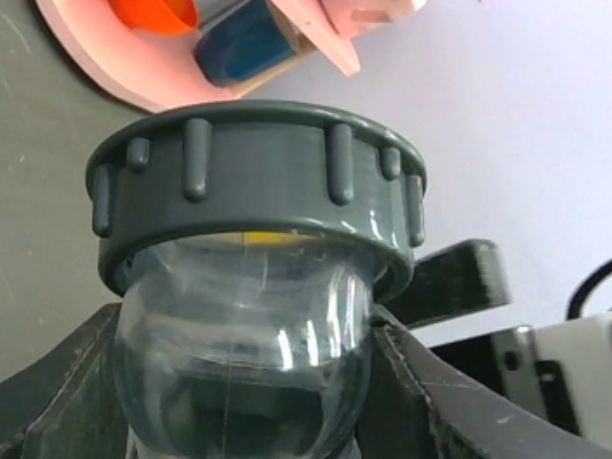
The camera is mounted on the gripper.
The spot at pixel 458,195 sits 880 millimetres from the camera.
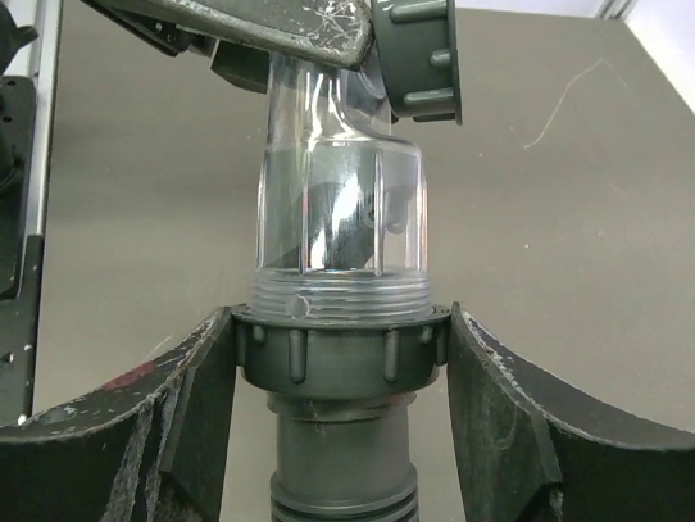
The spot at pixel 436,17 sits 120 millimetres from the camera.
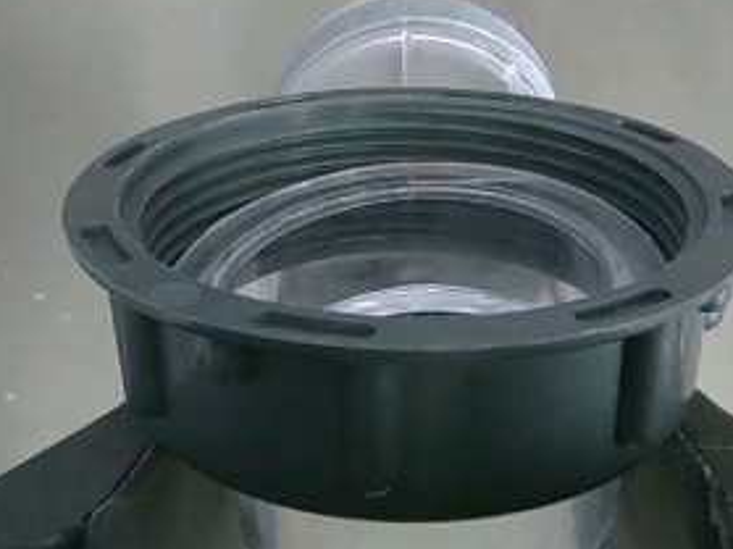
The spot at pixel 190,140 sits 129 millimetres from the camera.
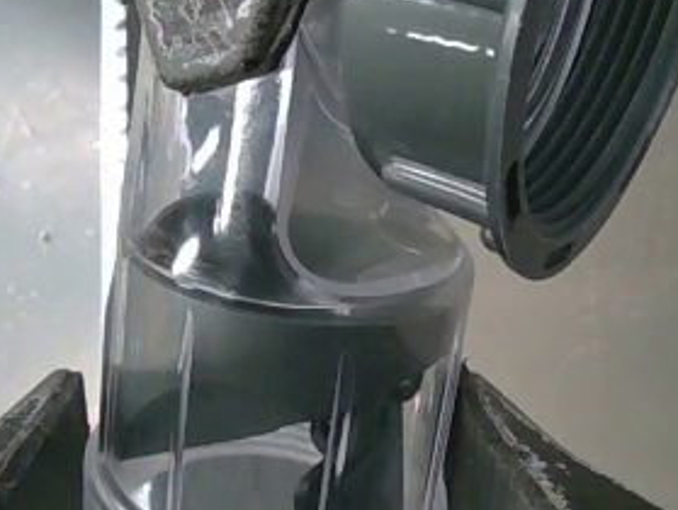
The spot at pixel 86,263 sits 353 millimetres from the camera.
